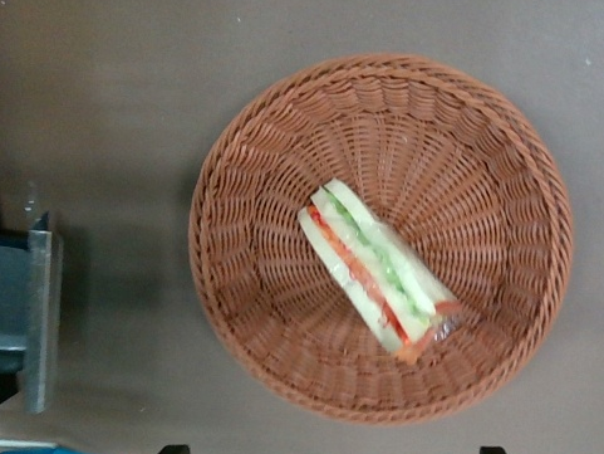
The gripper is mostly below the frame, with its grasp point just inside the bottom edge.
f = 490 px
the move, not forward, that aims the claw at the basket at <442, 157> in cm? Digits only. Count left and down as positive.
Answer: [-6.7, -12.3]
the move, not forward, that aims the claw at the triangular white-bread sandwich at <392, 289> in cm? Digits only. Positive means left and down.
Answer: [-2.5, -3.0]
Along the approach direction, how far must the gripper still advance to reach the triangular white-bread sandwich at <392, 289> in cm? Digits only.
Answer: 16.9
